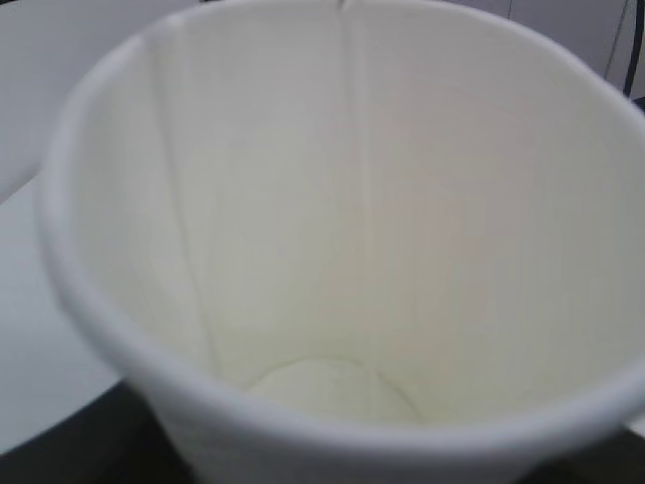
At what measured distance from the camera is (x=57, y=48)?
23.92 inches

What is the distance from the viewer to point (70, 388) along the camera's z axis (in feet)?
1.098

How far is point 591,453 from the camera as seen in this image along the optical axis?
0.219ft

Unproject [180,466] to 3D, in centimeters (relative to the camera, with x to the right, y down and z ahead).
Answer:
(-2.5, 4.3, 8.9)

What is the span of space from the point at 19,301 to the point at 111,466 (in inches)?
15.94

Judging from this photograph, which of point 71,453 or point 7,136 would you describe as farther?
point 7,136

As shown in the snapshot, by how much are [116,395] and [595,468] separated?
7.3cm

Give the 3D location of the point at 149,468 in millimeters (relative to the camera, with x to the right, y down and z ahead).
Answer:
(-26, 36, 74)

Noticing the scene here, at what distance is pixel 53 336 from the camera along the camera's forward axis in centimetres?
37.3

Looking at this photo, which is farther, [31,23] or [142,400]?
[31,23]

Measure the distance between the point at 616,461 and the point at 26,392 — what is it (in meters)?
0.365

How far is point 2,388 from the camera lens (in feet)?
1.102

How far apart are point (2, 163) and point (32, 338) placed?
276 millimetres

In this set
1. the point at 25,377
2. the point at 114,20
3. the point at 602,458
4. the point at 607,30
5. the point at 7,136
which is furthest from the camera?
the point at 607,30

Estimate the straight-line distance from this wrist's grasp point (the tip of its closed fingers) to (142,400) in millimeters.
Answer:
50

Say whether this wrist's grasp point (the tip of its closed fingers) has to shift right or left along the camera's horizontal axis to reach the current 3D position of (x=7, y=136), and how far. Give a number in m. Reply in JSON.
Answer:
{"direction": "left", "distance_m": 0.356}

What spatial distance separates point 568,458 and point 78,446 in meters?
0.066

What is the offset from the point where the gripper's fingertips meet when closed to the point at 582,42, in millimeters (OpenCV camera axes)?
(449, -350, 750)

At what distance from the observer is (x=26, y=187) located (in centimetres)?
55.5

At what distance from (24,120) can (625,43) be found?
90.1 centimetres

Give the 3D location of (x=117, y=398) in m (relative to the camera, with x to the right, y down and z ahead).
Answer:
(-0.034, 0.029, 0.083)

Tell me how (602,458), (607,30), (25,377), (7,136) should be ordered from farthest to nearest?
(607,30), (7,136), (25,377), (602,458)

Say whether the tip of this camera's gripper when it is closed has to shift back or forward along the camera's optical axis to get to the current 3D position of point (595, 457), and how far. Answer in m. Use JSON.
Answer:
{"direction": "back", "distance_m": 0.055}

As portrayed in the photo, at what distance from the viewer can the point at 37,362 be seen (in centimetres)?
35.4

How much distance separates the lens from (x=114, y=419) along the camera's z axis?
0.077 m

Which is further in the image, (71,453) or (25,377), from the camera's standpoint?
(25,377)

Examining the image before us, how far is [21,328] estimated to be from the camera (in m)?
0.380
